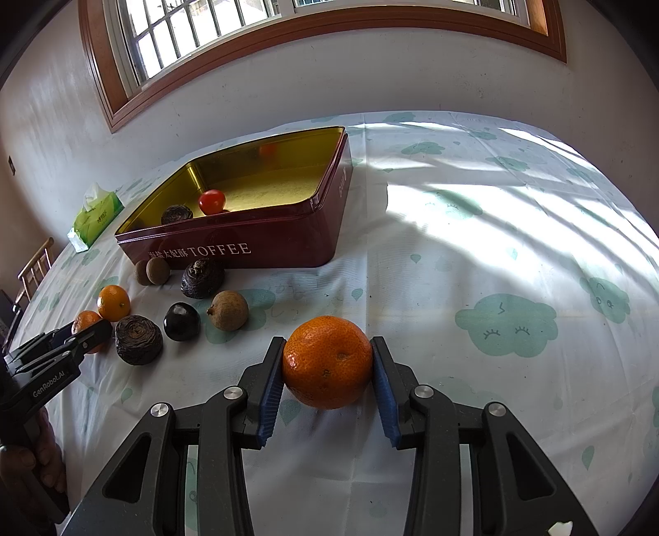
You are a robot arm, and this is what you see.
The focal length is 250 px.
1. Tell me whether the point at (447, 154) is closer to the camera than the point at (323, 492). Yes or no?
no
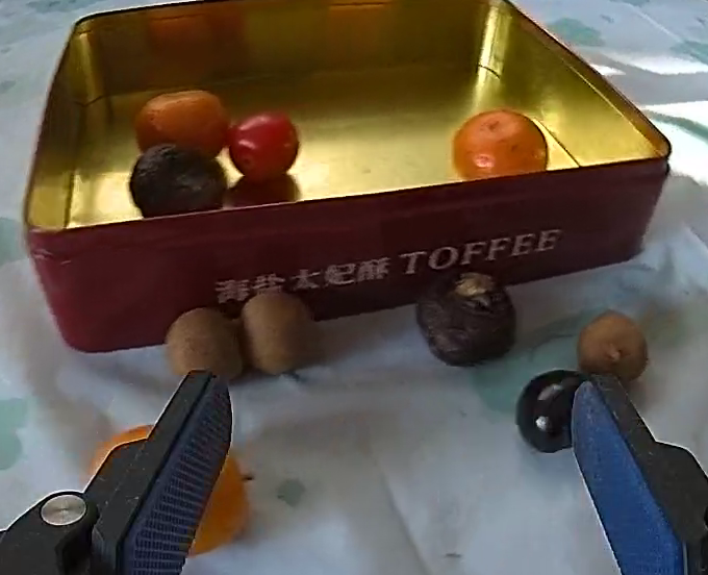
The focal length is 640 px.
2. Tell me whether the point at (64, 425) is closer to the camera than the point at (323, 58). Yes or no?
yes
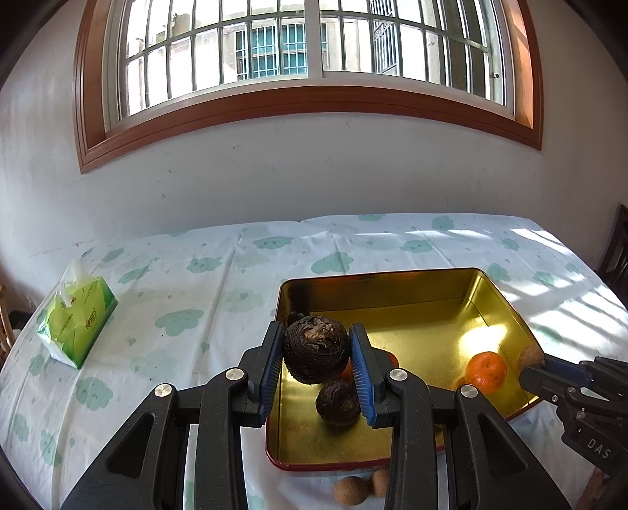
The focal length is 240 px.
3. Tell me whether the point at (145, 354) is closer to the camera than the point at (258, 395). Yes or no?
no
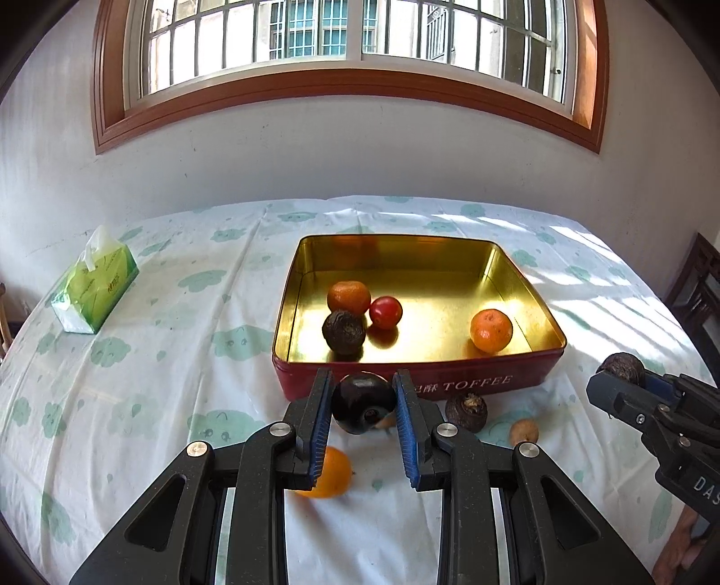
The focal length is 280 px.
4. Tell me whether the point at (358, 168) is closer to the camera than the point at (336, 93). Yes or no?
no
